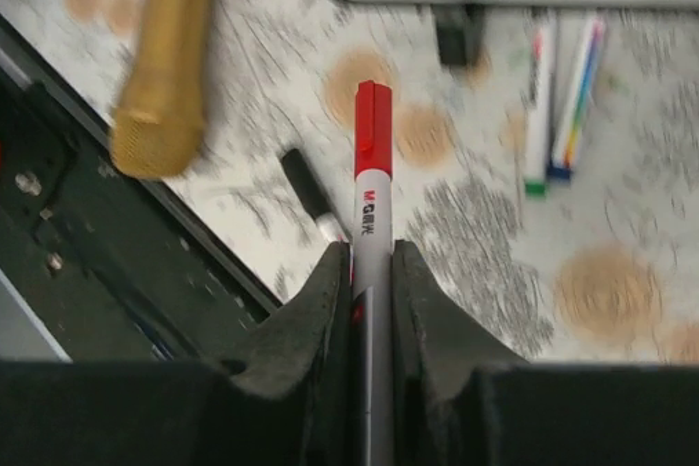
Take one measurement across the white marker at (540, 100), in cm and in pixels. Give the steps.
Actual size ≈ 7.7 cm
Endpoints: (533, 196), (548, 12)
Size in pixels = √((548 - 533)² + (196 - 12)²) = 185 px
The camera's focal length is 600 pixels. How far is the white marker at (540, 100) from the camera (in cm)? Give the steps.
Depth = focal length × actual size / size in pixels = 600 × 7.7 / 185 = 25.0 cm
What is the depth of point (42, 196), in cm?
38.9
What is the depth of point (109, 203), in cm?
37.0
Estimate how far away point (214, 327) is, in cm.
33.2
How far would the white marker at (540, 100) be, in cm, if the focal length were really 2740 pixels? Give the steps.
Depth = focal length × actual size / size in pixels = 2740 × 7.7 / 185 = 114.0 cm
